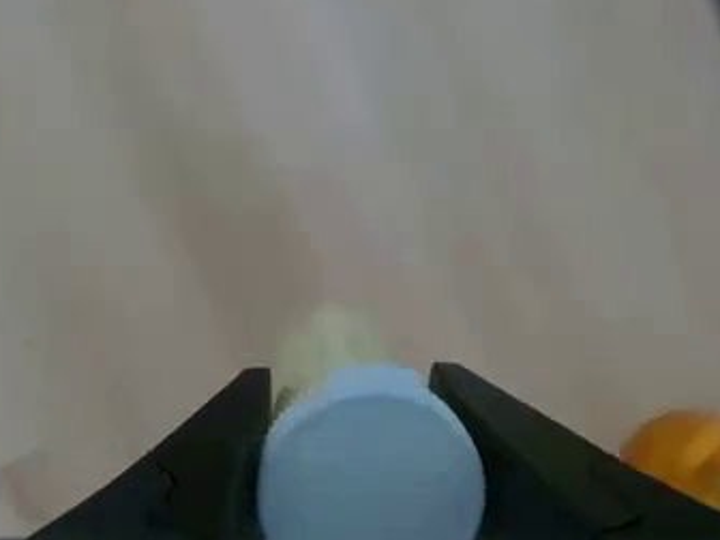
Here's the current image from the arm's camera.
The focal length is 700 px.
- Looking at this photo, what's the depth of the white cap at column 373, row 485? Measure in cm.
- 7.9cm.
- Looking at this photo, what's the depth of point column 118, row 193? Measure in cm.
- 16.1cm.
- Looking at this photo, what's the depth of point column 534, row 461? Measure in cm.
- 7.4cm.
- Looking at this photo, what's the depth of point column 697, row 234? Measure in cm.
- 18.6cm.
- Looking at this photo, what's the depth of point column 498, row 416? Measure in cm.
- 8.6cm.
- Looking at this photo, what's the depth of point column 701, row 519? Measure in cm.
- 6.4cm.
